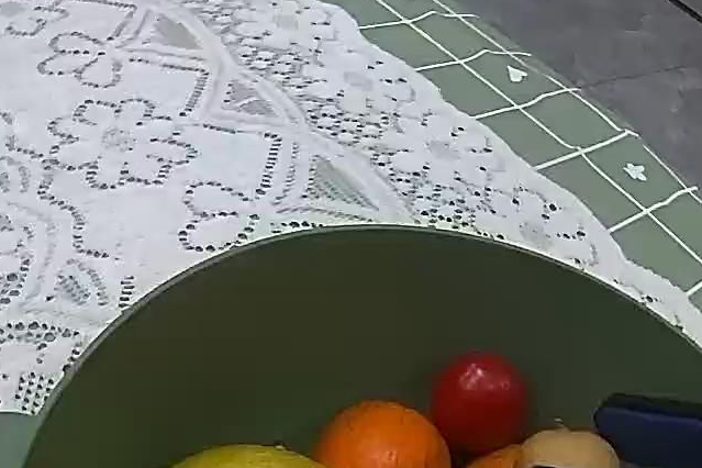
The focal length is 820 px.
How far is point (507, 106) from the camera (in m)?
0.445
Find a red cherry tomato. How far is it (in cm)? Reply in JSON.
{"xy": [480, 392], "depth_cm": 22.8}
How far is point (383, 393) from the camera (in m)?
0.238
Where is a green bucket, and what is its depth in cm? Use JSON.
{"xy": [279, 333], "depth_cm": 21.2}
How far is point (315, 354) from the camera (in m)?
0.222
